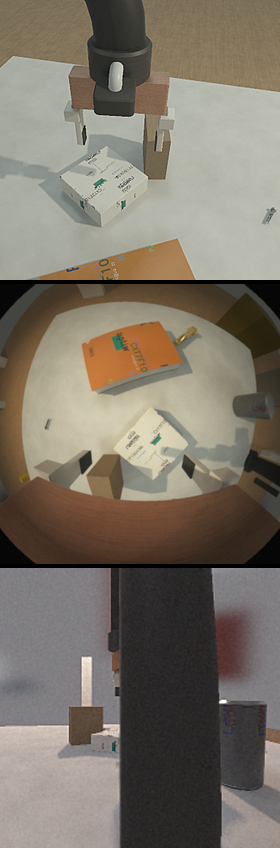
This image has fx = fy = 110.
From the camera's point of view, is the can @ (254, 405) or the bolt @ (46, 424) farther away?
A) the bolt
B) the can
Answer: A
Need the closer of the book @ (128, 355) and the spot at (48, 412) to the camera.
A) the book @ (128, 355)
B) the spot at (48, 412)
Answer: A
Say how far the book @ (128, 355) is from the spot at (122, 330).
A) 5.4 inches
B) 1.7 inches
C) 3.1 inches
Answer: C
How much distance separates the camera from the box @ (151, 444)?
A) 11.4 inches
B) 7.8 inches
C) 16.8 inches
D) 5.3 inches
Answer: B
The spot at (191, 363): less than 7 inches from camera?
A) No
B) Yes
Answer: A
